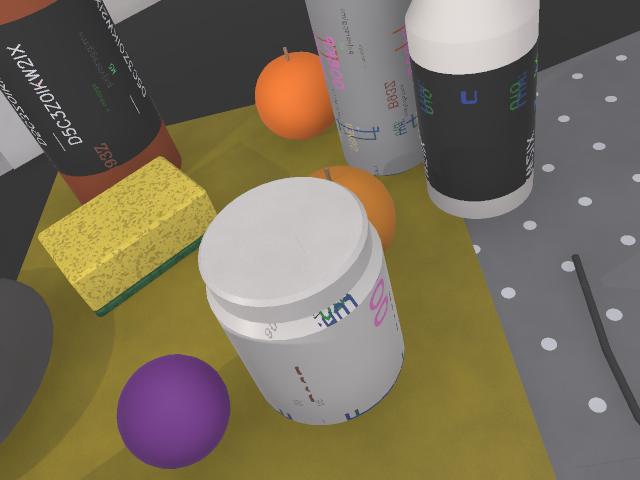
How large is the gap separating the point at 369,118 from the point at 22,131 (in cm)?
182.0

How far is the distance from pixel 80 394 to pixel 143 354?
4.1cm

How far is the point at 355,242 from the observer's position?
0.776 feet

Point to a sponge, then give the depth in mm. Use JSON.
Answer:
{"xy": [130, 234], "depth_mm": 374}

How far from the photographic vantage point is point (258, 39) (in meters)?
2.168

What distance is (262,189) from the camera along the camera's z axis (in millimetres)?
273

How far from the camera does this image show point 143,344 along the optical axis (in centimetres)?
35.9

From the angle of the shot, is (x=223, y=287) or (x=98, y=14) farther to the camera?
(x=98, y=14)

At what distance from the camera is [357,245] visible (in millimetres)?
236

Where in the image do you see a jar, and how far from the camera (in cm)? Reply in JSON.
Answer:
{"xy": [305, 298], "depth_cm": 22.6}

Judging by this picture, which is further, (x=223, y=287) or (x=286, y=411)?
(x=286, y=411)

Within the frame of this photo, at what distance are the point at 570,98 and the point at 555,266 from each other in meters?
0.160

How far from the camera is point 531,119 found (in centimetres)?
33.0

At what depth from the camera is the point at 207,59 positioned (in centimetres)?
215.1

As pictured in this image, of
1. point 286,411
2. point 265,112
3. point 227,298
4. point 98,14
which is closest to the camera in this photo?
point 227,298

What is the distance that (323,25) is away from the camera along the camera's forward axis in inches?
13.31

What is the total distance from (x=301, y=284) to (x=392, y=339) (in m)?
0.072

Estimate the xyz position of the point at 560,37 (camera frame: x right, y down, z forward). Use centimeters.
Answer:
(70.3, -59.2, 173.3)

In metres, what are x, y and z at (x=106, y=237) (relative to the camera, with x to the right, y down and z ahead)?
(-0.136, -0.002, 0.377)
